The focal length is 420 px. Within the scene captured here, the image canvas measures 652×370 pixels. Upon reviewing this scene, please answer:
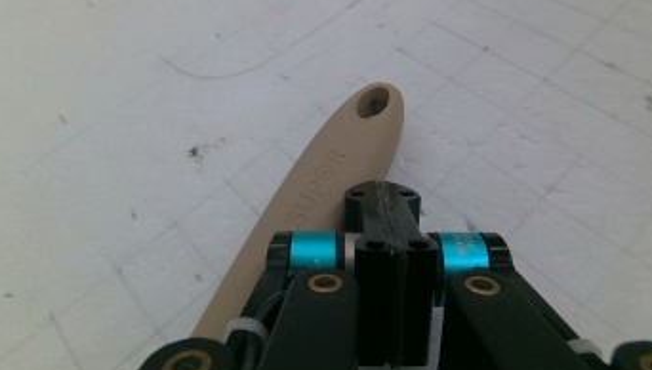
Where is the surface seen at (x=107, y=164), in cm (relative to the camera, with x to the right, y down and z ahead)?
(-7.3, -0.7, 14.0)

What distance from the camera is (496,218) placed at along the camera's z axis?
4.41 inches

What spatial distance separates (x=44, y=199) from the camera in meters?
0.135

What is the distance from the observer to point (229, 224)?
12.2 cm

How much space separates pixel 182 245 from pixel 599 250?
113mm

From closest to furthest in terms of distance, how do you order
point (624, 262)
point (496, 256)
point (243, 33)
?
1. point (496, 256)
2. point (624, 262)
3. point (243, 33)

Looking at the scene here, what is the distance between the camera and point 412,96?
0.140 m

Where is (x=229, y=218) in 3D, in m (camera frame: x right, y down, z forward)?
(-0.028, 0.010, 0.123)

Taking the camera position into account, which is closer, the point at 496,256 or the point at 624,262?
the point at 496,256

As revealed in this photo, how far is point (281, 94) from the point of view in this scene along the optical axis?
0.484 feet

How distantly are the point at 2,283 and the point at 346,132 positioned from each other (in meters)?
0.108

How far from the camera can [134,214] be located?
0.128 meters

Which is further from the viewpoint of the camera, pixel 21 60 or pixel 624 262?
pixel 21 60

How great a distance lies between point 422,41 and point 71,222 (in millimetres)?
134

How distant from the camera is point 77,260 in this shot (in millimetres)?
121

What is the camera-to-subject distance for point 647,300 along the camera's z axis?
0.095 m

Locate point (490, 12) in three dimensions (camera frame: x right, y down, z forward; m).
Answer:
(0.063, -0.066, 0.157)

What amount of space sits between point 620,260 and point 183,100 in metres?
0.144

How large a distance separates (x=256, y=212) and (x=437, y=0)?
0.112 metres

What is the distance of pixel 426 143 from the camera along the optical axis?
128mm

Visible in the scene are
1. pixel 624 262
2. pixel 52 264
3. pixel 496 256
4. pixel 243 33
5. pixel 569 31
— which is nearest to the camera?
pixel 496 256

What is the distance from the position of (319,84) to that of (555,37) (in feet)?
0.283
